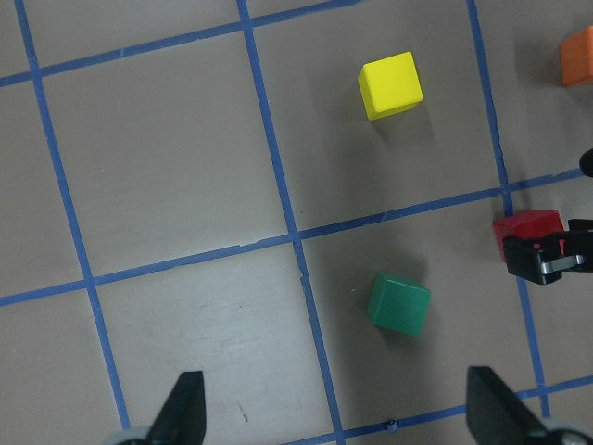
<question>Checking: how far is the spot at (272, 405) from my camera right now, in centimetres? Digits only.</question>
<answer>49.8</answer>
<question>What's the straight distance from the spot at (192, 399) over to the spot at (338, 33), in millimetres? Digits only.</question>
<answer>432</answer>
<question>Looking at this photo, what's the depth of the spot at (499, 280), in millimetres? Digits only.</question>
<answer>487</answer>
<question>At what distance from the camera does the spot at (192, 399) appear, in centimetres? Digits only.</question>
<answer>13.0</answer>
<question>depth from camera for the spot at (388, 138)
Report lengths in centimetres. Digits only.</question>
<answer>47.6</answer>
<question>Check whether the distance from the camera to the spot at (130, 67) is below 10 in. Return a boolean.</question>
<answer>False</answer>
